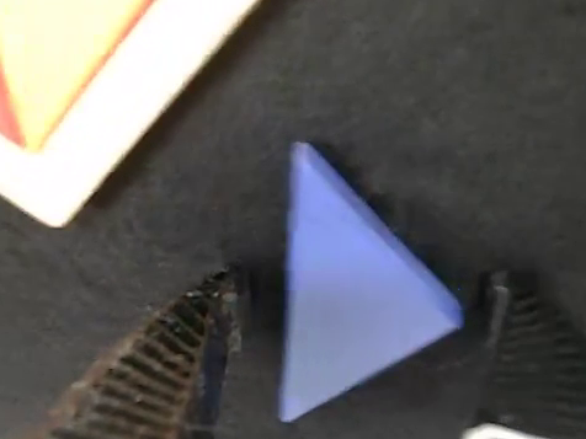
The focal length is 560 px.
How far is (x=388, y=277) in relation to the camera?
0.341 feet

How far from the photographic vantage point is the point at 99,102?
0.09 m

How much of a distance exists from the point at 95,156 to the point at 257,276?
0.129 ft

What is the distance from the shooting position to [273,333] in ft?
0.40

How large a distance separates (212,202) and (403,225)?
0.04 metres

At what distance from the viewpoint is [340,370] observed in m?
0.11

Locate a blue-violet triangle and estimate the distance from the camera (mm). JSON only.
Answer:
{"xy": [352, 287], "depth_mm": 106}

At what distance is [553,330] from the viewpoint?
100 millimetres

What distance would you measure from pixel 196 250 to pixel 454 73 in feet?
0.19

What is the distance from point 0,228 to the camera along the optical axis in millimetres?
111

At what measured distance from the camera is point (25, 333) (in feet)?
0.41

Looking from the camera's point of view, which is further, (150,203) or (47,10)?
(150,203)

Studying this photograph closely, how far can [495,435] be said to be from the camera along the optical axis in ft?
0.26

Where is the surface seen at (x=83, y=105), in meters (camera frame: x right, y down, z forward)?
(-0.034, -0.018, 0.090)

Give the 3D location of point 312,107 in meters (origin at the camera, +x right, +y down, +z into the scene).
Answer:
(0.003, -0.019, 0.095)
